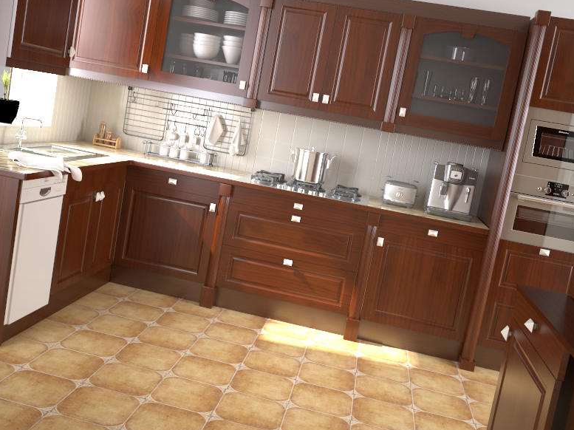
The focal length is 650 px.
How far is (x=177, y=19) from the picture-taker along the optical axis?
3997 millimetres

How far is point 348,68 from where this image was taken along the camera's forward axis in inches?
153

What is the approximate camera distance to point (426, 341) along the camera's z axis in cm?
394

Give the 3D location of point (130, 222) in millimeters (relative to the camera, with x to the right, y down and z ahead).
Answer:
(-990, 44, 4097)

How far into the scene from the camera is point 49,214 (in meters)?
3.13

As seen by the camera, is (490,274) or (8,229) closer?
(8,229)

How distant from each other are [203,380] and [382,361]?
1.14 meters

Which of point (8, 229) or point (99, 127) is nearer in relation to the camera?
point (8, 229)

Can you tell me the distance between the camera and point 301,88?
12.9 ft

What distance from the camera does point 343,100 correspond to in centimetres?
392

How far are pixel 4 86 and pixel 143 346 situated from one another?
1.76 metres

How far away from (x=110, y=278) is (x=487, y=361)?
2361mm

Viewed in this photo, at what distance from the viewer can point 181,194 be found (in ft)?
13.2

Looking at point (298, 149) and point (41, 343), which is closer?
point (41, 343)

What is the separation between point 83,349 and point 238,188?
135 cm

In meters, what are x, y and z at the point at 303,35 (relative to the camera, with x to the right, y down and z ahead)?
(0.10, -1.08, 3.90)

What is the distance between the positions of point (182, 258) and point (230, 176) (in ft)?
1.95

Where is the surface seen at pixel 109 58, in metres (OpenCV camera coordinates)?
(-1.13, -1.00, 4.09)

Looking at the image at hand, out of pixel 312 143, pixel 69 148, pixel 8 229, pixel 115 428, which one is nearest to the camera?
pixel 115 428

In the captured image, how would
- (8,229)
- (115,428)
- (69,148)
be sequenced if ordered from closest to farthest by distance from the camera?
(115,428) → (8,229) → (69,148)

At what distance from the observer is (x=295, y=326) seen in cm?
402

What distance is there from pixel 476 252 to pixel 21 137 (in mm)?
2669

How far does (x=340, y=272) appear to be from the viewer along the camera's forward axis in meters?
3.94
